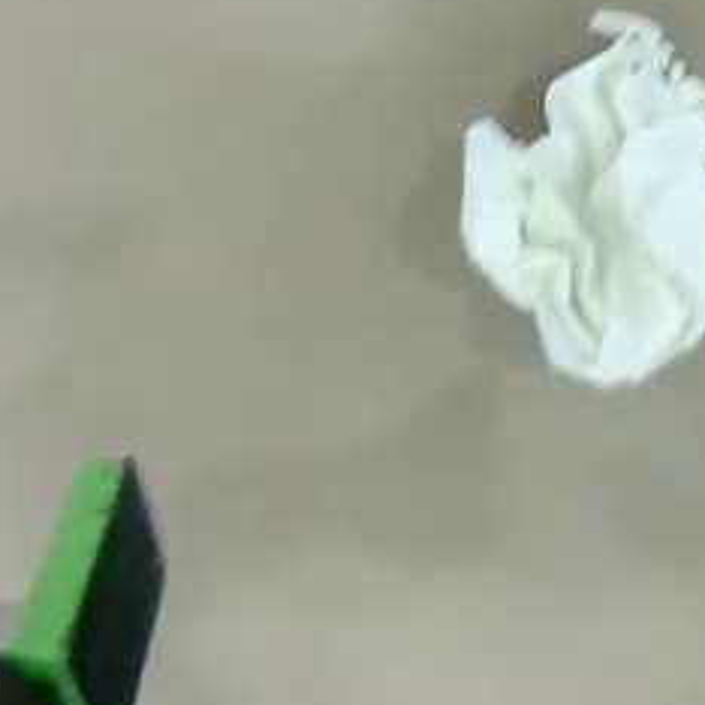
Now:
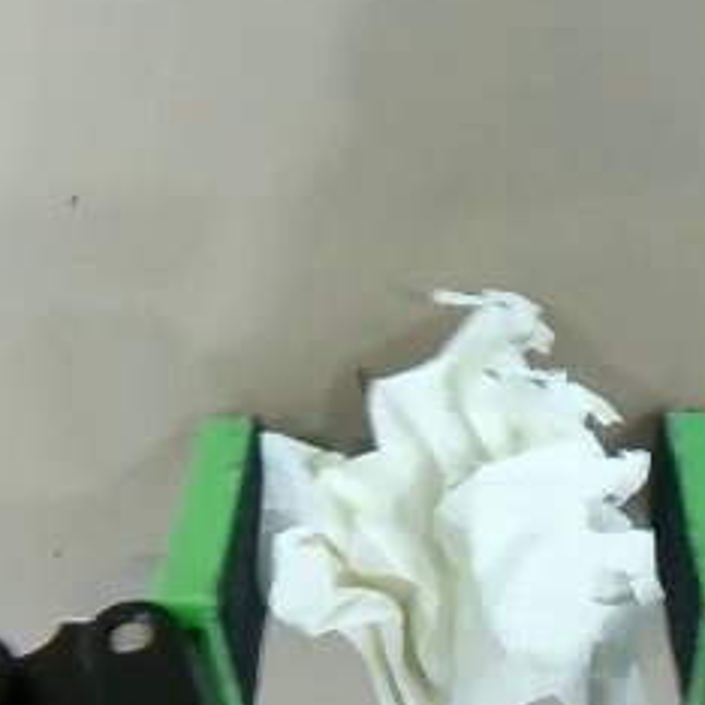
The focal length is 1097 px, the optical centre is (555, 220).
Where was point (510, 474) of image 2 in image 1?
[649, 138]
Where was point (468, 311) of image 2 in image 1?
[615, 36]
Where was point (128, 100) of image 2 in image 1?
out of view
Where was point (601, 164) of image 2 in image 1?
out of view
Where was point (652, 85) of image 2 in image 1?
out of view
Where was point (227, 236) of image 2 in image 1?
out of view
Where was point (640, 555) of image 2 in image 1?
out of view
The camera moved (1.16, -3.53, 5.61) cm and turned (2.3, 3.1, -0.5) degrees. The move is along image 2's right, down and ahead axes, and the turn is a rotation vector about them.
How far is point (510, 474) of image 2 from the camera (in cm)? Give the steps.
In image 1: (649, 138)
Lens distortion: small
Corrected for the turn = (649, 138) rotated by (-2.3, -3.1, 0.5) degrees = (590, 183)
Shift in y = 183 - 474 = -291 px
Pixels from centre = 183 - 220 = -37 px
Depth = (focal length × move down - pixels from centre × move ahead) / shift = (1097 × (-3.53) - (-37) × 5.61) / (-291) = (-3872.41 - (-207.57)) / (-291) = -3664.84 / (-291) = 12.6 cm
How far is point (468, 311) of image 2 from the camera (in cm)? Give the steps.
In image 1: (615, 36)
Lens distortion: small
Corrected for the turn = (615, 36) rotated by (-2.3, -3.1, 0.5) degrees = (557, 82)
Shift in y = 82 - 311 = -229 px
Pixels from centre = 82 - 220 = -138 px
Depth = (focal length × move down - pixels from centre × move ahead) / shift = (1097 × (-3.53) - (-138) × 5.61) / (-229) = (-3872.41 - (-774.18)) / (-229) = -3098.23 / (-229) = 13.5 cm
